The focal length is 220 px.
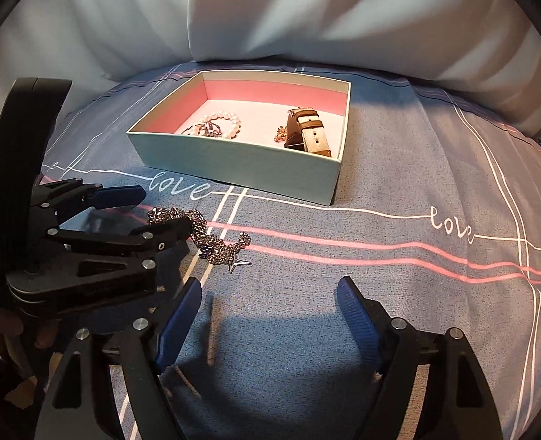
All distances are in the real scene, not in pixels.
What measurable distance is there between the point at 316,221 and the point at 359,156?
9.1 cm

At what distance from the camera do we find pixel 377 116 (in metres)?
0.235

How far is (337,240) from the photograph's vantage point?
15.0 centimetres

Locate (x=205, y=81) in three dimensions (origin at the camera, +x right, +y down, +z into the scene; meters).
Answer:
(-0.090, -0.194, 0.256)

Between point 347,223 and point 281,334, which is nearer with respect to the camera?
point 281,334

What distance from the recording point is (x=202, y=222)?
17.2 centimetres

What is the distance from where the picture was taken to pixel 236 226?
0.167 meters

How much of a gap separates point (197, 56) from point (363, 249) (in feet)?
1.608

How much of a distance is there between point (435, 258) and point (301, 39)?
1.118 ft

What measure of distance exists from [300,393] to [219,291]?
0.272 ft

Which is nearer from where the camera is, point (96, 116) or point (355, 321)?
point (355, 321)

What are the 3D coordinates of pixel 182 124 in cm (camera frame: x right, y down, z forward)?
(-11.3, -12.3, 25.0)

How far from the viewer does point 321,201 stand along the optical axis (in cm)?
16.9

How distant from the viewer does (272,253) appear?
151 mm

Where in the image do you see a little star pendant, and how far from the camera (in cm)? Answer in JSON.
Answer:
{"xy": [239, 263], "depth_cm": 14.8}

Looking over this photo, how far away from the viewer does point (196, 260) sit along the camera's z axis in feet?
0.499

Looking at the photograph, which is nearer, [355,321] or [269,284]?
[355,321]

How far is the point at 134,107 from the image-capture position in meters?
0.324
